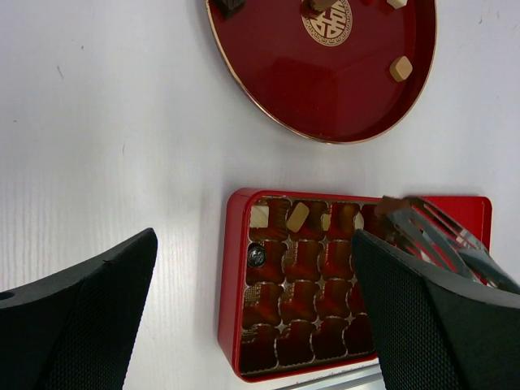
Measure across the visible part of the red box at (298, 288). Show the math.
Physical span ≈ 18.2 cm
Endpoints: (296, 372), (301, 192)
Apparent span = √((301 - 296)² + (372 - 192)²) = 180 px
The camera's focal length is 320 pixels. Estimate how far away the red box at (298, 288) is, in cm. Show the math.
Depth = focal length · physical span / apparent span = 320 · 18.2 / 180 = 32.4 cm
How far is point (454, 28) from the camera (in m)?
0.451
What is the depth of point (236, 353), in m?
0.291
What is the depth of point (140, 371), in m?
0.313
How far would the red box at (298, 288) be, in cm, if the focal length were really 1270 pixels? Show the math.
Depth = focal length · physical span / apparent span = 1270 · 18.2 / 180 = 128.4 cm
